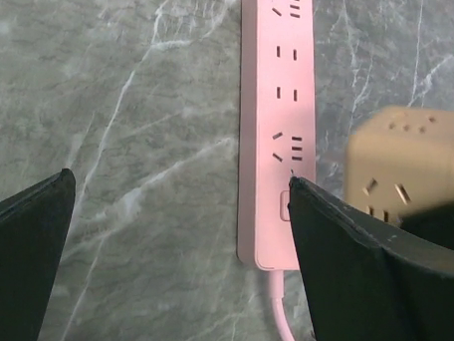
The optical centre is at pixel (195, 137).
<question>Give me the signed offset of the long pale-pink power strip from the camera along each of the axes x right, y up, z backward, in inches.</question>
<answer>(2.0, 0.1, -9.7)</answer>
